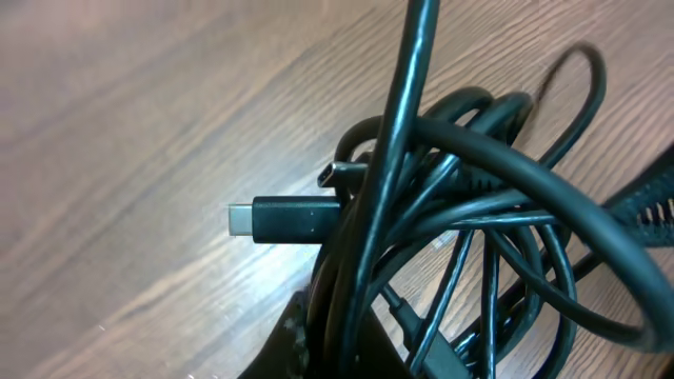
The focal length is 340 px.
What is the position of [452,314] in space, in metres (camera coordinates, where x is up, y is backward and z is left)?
(-0.116, -0.319, -0.107)

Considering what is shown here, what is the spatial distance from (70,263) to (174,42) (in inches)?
10.03

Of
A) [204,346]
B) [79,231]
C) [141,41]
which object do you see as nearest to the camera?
[204,346]

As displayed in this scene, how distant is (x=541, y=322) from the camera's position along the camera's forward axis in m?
0.323

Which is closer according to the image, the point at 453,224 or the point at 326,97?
the point at 453,224

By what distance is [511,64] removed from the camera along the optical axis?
41.6cm

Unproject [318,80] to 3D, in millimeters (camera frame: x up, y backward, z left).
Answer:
(124, -387, 22)

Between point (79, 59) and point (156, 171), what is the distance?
0.542 ft

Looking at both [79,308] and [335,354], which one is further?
[79,308]

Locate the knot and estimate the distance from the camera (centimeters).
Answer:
[349,340], 7.1 centimeters

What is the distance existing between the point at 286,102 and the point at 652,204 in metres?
0.315

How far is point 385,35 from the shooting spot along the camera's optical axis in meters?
0.415

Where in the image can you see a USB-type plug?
[281, 220]

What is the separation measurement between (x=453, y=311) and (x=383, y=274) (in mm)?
265

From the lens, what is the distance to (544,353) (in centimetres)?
31.4

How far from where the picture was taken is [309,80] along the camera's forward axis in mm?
386

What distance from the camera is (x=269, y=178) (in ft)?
1.135

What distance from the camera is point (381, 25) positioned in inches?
16.47

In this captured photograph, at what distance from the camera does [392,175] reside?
0.219ft
